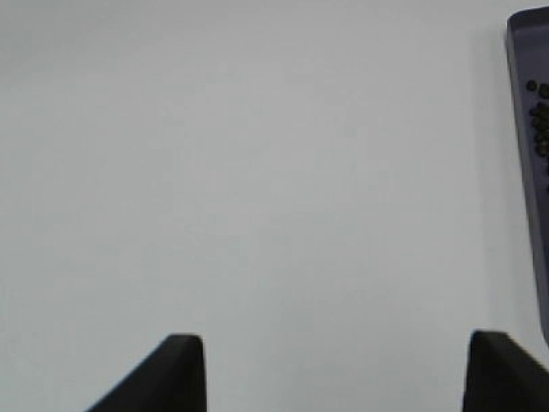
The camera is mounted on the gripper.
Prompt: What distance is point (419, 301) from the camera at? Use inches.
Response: about 16.5in

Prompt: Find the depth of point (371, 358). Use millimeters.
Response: about 397mm

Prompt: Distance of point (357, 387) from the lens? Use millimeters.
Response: about 385mm

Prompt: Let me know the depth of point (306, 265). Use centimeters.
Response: about 44.5cm

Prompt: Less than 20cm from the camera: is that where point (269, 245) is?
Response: nope

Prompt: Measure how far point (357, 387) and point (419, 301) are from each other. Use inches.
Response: about 2.8in

